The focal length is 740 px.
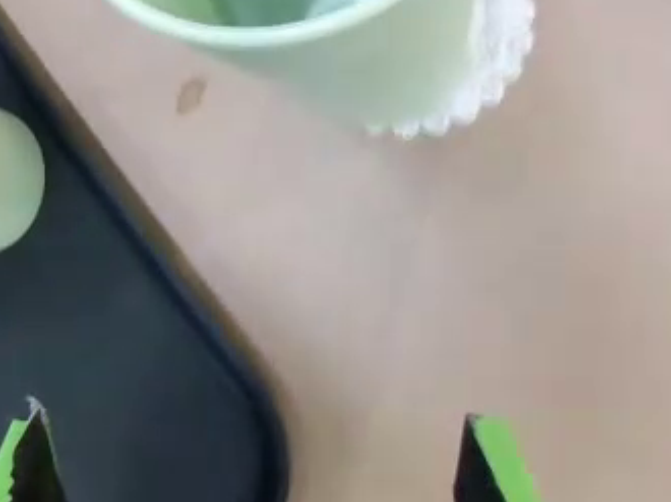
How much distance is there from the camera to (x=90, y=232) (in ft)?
0.960

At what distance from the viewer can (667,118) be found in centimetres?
25.2

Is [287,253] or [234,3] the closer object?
[234,3]

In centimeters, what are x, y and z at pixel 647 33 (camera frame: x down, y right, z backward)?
(-8.0, 11.9, -25.4)

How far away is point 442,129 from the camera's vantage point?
0.872ft

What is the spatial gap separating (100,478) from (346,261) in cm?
13.9

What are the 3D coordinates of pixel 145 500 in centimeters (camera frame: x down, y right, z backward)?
(10.4, -7.7, -28.8)

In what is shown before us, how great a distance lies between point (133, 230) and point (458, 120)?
0.131 metres

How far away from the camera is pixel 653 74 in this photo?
9.96 inches

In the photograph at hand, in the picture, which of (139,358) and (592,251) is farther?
(139,358)

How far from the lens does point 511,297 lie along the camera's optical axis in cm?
26.4

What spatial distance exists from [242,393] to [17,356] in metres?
0.106

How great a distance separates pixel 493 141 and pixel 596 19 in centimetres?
6.2

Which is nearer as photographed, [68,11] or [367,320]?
[367,320]

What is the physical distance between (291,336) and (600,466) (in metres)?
0.128

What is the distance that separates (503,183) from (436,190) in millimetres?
25

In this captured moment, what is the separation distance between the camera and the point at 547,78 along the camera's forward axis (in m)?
0.261

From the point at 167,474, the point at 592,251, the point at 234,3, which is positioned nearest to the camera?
the point at 234,3

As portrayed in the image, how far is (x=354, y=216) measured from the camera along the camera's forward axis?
0.903 ft

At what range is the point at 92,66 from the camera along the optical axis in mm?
298

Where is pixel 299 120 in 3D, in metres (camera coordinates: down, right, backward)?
(-0.050, -0.013, -0.279)

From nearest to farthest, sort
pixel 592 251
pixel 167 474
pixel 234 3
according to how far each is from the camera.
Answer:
pixel 234 3
pixel 592 251
pixel 167 474

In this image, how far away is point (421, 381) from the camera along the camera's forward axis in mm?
270
